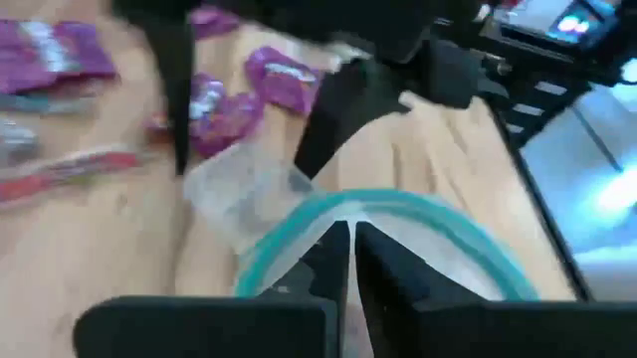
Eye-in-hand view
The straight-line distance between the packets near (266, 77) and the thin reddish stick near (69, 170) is 16 cm.
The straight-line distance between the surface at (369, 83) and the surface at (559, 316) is 15 cm.
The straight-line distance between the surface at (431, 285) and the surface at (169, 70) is 14 cm.
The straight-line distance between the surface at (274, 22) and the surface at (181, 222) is 12 cm.
